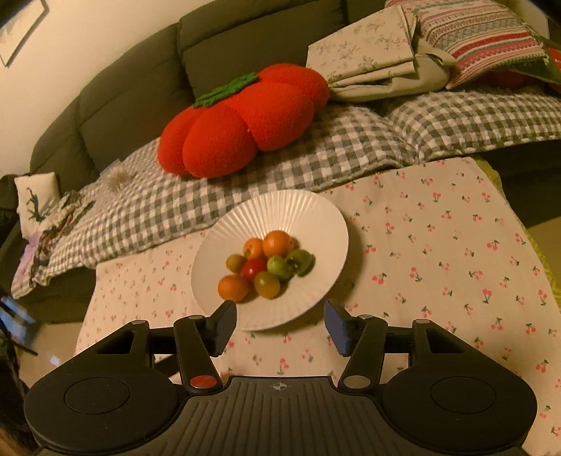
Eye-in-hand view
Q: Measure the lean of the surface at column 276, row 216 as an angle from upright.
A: 61 degrees
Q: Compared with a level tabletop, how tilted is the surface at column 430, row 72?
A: 74 degrees
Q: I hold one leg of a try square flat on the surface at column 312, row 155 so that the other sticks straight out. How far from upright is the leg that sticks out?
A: 18 degrees
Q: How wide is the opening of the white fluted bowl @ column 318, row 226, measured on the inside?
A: 199 mm
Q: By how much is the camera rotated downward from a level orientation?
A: 42 degrees
